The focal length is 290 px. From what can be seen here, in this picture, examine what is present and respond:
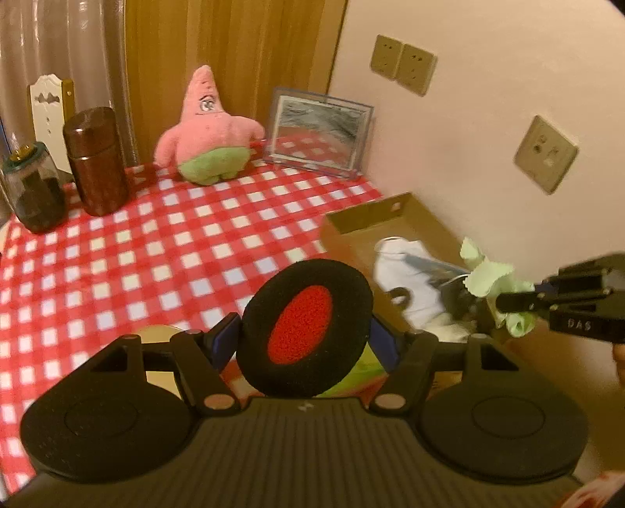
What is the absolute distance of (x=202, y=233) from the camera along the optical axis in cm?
48.0

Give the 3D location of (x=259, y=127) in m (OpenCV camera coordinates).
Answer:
(-0.098, -0.262, 0.596)

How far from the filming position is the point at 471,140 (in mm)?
408

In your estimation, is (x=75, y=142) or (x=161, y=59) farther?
(x=161, y=59)

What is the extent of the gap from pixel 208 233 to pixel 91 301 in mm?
233

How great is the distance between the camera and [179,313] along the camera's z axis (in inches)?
14.86

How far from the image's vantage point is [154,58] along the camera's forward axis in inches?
17.14

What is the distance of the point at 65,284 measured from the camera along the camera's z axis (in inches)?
14.00

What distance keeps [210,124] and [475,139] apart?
472 millimetres

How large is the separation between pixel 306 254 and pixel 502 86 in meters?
0.428

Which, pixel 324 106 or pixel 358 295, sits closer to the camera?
pixel 358 295

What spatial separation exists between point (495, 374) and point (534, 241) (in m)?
0.422

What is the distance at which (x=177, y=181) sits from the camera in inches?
21.99

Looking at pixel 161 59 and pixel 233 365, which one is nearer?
pixel 233 365

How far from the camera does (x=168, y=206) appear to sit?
0.512 meters

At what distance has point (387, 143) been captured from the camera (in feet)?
1.921

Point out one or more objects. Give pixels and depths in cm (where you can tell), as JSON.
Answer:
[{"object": "cardboard box", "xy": [363, 219], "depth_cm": 52.2}, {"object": "pink star plush", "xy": [206, 125], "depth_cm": 49.0}, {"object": "dark glass jar", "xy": [33, 188]}, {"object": "brown canister", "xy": [97, 160], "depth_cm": 39.9}]

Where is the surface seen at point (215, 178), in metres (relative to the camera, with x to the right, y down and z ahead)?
(-0.179, -0.139, 0.561)
